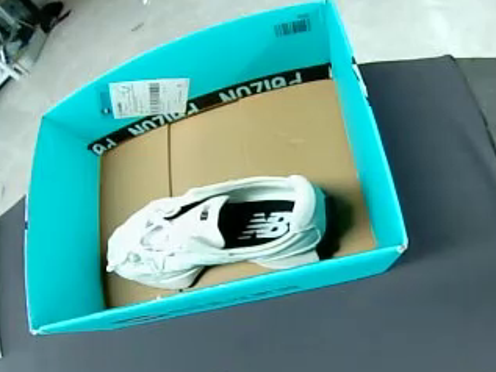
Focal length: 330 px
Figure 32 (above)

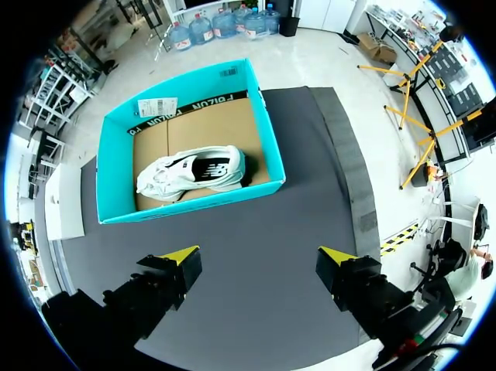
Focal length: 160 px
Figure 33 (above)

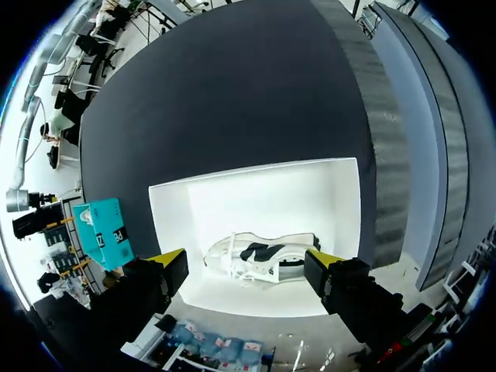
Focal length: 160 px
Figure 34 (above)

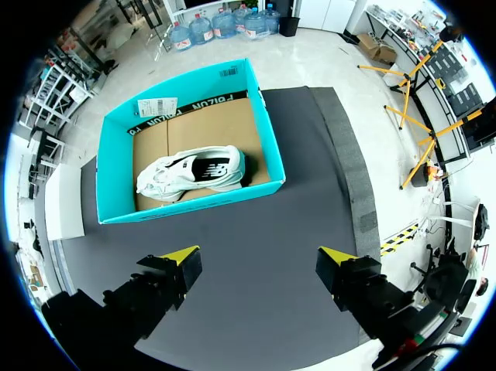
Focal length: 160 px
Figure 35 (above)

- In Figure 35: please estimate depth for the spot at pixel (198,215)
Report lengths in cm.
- Roughly 37.8 cm
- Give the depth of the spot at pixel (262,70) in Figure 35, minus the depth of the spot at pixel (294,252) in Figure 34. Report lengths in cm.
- 102.9 cm
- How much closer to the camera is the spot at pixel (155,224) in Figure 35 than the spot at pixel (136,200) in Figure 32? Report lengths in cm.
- 10.5 cm
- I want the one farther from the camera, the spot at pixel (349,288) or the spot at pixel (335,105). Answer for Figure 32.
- The spot at pixel (335,105)
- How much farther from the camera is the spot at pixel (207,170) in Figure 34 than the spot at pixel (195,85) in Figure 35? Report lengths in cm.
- 10.2 cm
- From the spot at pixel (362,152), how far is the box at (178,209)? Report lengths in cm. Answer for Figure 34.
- Roughly 46.2 cm
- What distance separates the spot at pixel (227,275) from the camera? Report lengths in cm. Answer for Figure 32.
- Roughly 39.3 cm
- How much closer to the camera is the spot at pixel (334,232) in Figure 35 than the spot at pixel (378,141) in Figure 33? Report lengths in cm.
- 85.6 cm
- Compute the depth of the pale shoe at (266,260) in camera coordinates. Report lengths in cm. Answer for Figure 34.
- Roughly 30.7 cm
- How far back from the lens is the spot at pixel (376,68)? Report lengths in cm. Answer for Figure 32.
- Roughly 44.6 cm
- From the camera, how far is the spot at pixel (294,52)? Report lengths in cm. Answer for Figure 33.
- Roughly 137.8 cm
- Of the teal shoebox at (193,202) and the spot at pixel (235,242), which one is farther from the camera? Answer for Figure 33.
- The spot at pixel (235,242)
